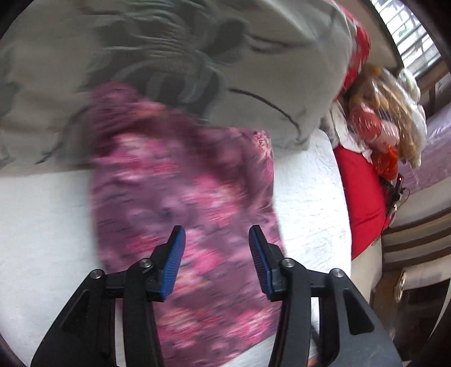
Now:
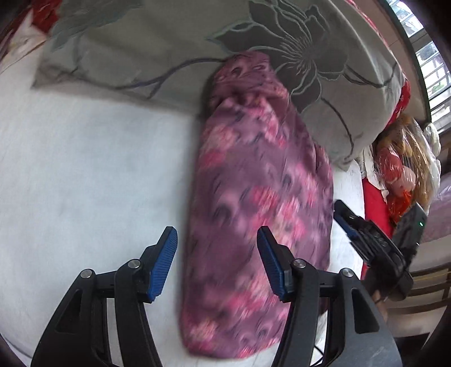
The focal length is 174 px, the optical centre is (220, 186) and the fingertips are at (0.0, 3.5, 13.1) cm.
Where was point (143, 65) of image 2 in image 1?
[44, 138]
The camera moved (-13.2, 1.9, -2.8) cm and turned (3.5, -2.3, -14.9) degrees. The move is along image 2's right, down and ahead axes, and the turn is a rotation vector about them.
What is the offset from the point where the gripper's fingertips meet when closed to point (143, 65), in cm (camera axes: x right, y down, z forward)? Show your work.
Same point in image 1: (44, 138)
Lens distortion: too large to triangulate
Estimated depth ≈ 12.6 cm
Right of the camera ≈ -7.4 cm
Down from the camera ≈ -11.7 cm
Offset = (right, down, depth) - fingertips = (-7.4, -11.7, 12.6) - (0.0, 3.5, 13.1) = (-7.4, -15.2, -0.5) cm
If I closed now, would that point be between the fingertips? no
